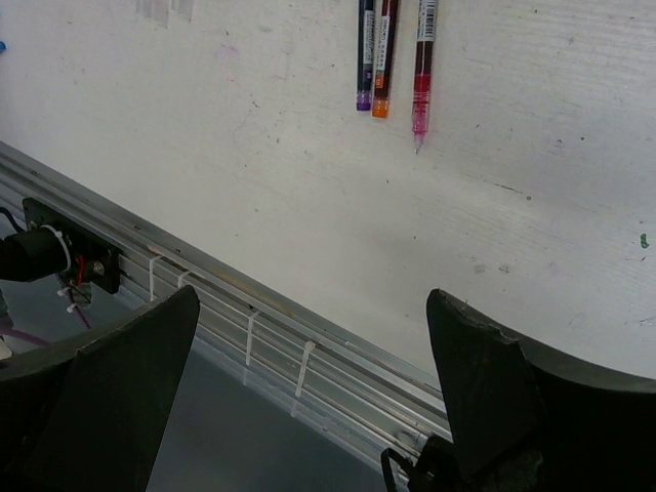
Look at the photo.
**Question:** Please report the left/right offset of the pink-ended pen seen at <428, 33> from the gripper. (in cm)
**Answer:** 6.3 cm to the right

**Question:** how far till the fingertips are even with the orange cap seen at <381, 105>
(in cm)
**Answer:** 15.3 cm

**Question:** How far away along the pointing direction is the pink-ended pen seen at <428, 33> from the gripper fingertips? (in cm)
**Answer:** 16.0 cm

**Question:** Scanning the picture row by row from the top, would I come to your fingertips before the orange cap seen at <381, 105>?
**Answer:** no

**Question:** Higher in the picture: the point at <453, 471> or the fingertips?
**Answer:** the fingertips

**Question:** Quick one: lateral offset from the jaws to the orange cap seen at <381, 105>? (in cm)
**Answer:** 3.9 cm to the right

